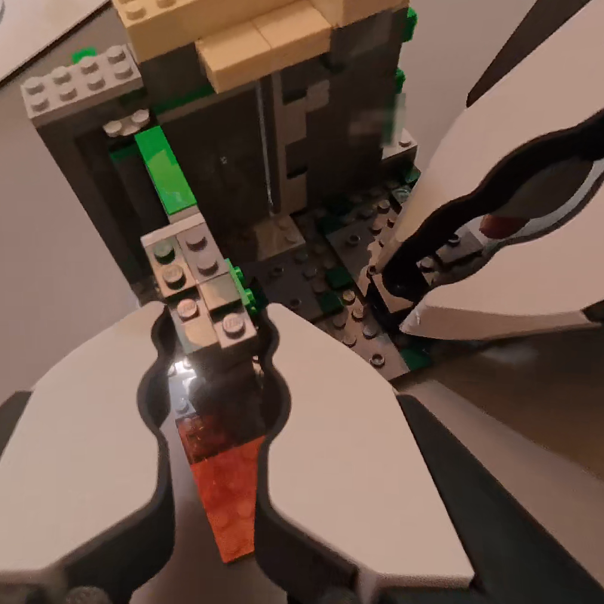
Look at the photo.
Relative to the camera, the point at column 367, row 547 sits at a depth of 6.6 cm.
The depth at the point at column 413, row 294 is 18.0 cm.
How much farther the point at column 502, row 274 is than the point at column 299, row 385 from the camera: 4.6 cm.
The estimated depth of the point at column 537, row 570 from the camera is 6.7 cm.
